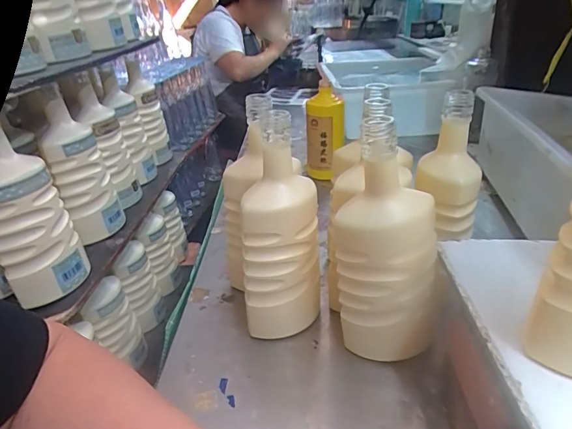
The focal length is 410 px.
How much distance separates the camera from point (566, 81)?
0.763 m

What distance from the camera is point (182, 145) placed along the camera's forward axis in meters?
1.202

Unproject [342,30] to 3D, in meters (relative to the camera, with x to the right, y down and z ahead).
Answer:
(0.193, -0.631, 1.413)

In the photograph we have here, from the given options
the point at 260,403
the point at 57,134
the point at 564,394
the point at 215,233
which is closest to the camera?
the point at 564,394

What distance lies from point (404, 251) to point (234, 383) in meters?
0.225

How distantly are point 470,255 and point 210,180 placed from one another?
1.168 meters

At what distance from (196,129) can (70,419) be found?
3.603 feet

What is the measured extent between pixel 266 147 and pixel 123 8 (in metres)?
0.508

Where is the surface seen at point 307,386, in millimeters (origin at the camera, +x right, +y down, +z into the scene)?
(22, 182, 436)

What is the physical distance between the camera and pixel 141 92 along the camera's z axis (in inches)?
32.23

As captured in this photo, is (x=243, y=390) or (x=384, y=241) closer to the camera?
(x=384, y=241)

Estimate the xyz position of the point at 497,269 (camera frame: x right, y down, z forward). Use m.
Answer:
(0.222, 0.058, 0.432)

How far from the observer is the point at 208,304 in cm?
53.9

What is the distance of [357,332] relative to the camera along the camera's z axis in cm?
44.1

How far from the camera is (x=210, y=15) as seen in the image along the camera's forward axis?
1.309m

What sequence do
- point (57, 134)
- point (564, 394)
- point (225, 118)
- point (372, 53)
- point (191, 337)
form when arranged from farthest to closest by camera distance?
point (225, 118) > point (372, 53) > point (57, 134) > point (191, 337) > point (564, 394)

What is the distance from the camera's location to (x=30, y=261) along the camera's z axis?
1.627 feet

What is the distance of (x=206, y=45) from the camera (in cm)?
131.7

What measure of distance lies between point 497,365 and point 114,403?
258 millimetres

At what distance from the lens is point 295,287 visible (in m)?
0.458

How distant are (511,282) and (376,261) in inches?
6.23

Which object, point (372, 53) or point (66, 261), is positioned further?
point (372, 53)
